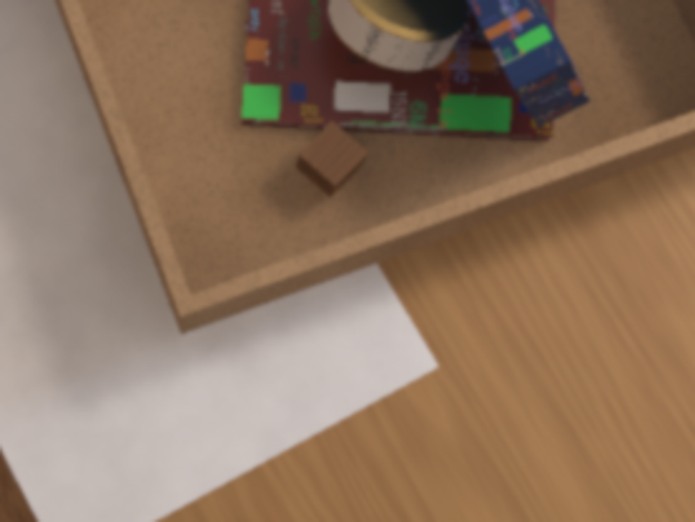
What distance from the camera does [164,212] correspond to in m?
0.953

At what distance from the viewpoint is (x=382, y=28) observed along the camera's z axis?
91.4cm

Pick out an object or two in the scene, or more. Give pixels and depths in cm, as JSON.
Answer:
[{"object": "block", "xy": [332, 159], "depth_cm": 94.0}, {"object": "can", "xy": [397, 8], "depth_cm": 92.4}]

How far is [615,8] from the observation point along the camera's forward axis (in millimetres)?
1015

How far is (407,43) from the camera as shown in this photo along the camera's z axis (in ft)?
3.017

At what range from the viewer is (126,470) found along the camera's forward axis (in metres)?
0.919

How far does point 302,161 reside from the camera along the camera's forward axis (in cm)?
94.7

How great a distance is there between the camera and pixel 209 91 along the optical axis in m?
0.974
